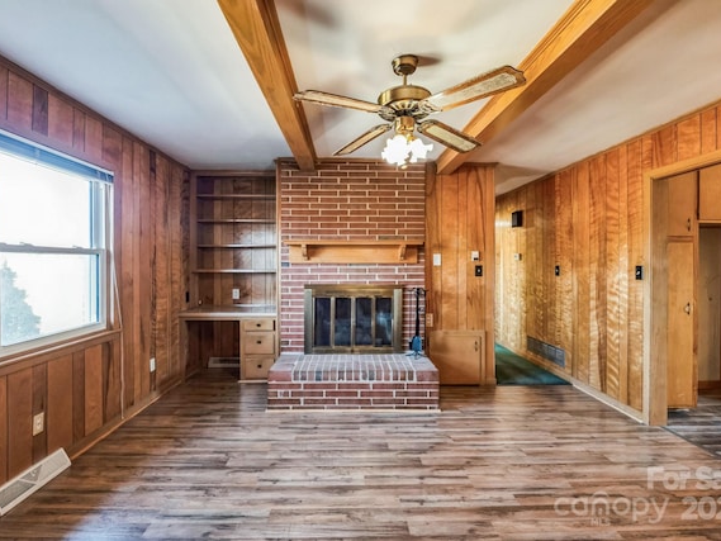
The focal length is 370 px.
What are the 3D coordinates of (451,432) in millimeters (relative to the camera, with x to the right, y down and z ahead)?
(712, 1257, 2811)

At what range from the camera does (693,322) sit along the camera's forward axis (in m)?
3.13

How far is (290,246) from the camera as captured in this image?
12.8ft

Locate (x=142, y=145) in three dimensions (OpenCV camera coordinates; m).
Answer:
(-1.94, -1.12, 3.34)

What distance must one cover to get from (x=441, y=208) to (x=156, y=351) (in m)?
3.22

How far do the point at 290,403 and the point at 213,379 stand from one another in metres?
1.37

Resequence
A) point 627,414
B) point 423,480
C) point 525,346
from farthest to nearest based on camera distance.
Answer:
point 525,346, point 627,414, point 423,480

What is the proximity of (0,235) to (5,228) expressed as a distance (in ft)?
0.18

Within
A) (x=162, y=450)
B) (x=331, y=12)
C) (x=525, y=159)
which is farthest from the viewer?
(x=525, y=159)

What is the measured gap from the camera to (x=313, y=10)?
159 cm

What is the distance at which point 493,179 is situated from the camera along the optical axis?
3946mm

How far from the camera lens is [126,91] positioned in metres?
2.37

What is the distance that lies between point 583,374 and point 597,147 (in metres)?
2.26

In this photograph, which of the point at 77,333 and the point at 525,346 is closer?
the point at 77,333

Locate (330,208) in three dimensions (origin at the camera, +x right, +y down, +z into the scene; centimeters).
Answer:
(-32, -66, 390)

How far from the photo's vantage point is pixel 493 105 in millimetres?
2366

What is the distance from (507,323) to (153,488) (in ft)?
16.5

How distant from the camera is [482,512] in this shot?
1908 millimetres

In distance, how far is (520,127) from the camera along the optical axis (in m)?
2.83

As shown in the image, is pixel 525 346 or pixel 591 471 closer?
pixel 591 471

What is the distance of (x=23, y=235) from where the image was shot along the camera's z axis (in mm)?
2242

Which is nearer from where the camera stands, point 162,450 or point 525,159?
point 162,450

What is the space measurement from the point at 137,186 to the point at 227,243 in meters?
1.36
